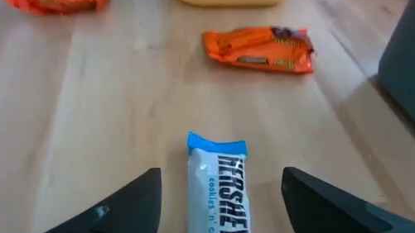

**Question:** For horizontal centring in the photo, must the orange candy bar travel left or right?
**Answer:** left

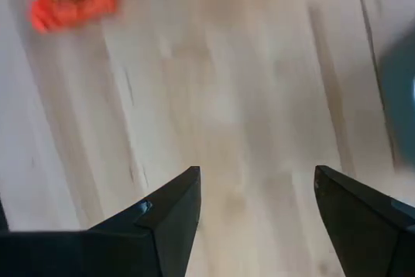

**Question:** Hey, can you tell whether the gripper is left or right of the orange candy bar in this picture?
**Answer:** right

